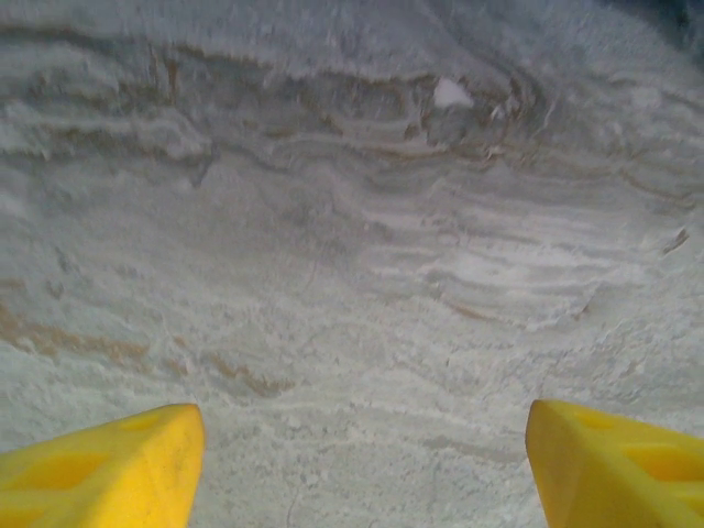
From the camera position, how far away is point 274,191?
0.184 m

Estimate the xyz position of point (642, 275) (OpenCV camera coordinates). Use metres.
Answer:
(0.149, 0.006, 0.224)

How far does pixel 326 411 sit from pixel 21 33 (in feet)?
0.643

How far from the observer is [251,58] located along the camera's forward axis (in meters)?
0.198

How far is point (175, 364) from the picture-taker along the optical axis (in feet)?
0.517

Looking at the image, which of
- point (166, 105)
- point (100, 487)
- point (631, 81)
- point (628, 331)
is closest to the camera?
point (100, 487)

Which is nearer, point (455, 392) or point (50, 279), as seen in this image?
point (50, 279)

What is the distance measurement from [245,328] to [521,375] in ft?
0.399

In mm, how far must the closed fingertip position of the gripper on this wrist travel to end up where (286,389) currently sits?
79

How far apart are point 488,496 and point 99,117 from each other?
0.221m

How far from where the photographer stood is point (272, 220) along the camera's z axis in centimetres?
18.1

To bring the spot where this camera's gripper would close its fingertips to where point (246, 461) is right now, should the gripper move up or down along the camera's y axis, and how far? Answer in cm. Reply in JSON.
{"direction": "down", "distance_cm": 3.6}

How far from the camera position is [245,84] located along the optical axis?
19.4 cm

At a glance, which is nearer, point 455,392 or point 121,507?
point 121,507

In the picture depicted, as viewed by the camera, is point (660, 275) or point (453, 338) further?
point (660, 275)

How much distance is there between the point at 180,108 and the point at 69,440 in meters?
0.149

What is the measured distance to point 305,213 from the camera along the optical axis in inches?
7.29

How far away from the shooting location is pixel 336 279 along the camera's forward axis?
181 mm

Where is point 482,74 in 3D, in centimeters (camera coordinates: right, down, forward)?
(6.7, -10.2, 23.1)

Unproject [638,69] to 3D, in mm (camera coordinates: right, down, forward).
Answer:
(174, -121, 264)

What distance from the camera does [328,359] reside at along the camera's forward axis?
0.172 m

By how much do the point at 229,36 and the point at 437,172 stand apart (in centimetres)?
11.5

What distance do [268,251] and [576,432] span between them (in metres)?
0.132

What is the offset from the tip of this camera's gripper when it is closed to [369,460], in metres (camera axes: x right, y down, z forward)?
(0.003, 0.041, 0.073)

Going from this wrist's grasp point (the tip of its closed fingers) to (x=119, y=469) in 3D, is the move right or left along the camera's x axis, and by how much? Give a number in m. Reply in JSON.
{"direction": "left", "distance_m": 0.037}

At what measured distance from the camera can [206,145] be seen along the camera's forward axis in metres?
0.182

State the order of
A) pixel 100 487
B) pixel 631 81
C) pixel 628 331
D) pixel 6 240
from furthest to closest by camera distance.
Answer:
pixel 631 81 → pixel 628 331 → pixel 6 240 → pixel 100 487
